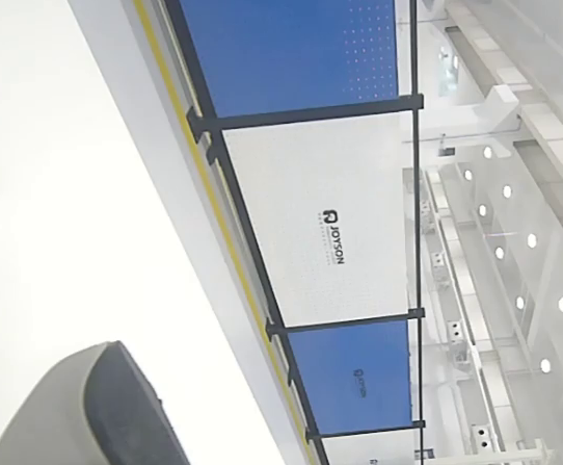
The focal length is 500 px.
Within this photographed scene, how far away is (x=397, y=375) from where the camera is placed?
281.2cm

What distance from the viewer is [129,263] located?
446 mm

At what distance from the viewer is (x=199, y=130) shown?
96.36 inches

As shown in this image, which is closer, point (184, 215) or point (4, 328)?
point (4, 328)

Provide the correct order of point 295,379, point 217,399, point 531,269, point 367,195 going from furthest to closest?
1. point 531,269
2. point 295,379
3. point 367,195
4. point 217,399

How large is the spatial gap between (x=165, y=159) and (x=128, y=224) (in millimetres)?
1720

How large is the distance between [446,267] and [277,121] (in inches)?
204.54

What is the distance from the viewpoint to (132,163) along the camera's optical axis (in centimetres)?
49.4

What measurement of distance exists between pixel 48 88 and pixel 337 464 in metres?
3.36

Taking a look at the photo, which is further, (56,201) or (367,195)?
(367,195)

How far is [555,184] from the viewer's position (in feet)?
19.77

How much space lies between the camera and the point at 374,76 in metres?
2.21

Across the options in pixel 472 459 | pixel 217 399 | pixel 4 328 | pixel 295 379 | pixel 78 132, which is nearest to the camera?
pixel 4 328

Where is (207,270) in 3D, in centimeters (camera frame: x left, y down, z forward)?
(32.7, 18.8, 224.5)

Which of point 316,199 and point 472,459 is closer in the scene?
point 316,199

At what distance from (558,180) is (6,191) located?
6.93 meters

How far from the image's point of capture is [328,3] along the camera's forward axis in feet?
7.05

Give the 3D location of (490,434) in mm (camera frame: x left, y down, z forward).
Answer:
(-2544, 2431, 5035)

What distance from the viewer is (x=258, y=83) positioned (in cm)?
233.5

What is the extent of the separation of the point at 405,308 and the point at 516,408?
13.060ft

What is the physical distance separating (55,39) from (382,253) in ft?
7.32

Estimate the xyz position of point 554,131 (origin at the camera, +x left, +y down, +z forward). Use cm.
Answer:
(-366.2, -138.5, 618.5)

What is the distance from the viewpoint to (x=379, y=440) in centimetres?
301.9
